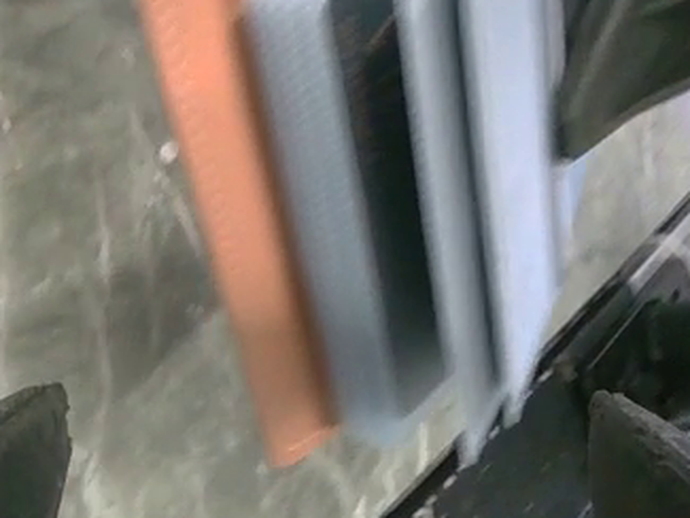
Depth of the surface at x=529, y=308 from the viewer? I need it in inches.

7.4 inches.

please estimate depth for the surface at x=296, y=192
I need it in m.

0.160 meters.

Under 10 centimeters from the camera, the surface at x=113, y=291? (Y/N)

N.

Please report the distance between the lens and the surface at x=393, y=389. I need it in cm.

18.0 centimeters.

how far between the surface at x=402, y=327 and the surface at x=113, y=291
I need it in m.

0.095 meters.

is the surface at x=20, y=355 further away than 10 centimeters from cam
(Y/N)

Y.

